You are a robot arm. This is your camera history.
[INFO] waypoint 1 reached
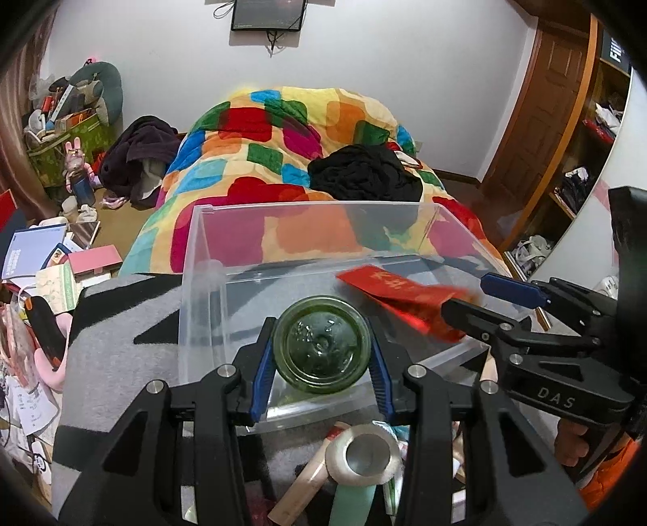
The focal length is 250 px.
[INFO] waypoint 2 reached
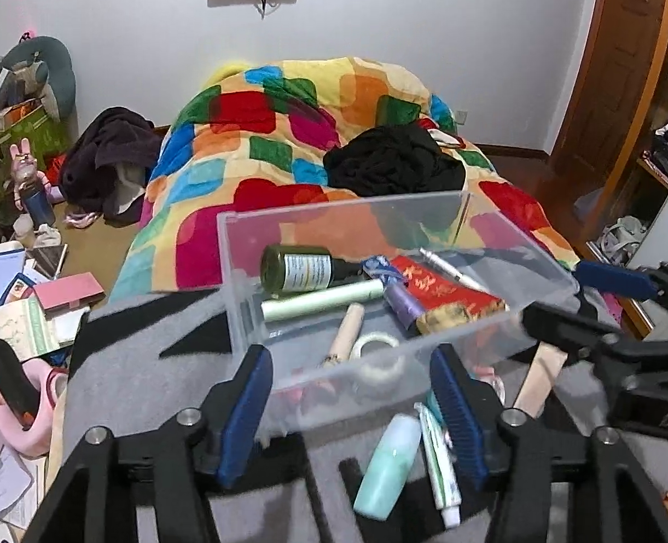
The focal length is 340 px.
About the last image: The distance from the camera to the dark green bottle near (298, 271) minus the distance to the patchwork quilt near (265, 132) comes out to -17.5 in.
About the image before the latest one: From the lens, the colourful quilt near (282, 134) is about 25.5 in away.
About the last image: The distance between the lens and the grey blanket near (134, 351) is 9.3 in.
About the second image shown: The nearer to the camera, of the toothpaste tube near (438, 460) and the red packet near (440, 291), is the toothpaste tube.
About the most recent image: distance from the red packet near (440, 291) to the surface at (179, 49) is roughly 64.4 in
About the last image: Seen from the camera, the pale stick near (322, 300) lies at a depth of 10.8 in.
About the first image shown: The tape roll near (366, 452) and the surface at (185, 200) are 18.7 in apart.
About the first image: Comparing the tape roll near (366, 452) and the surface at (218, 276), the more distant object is the surface at (218, 276).
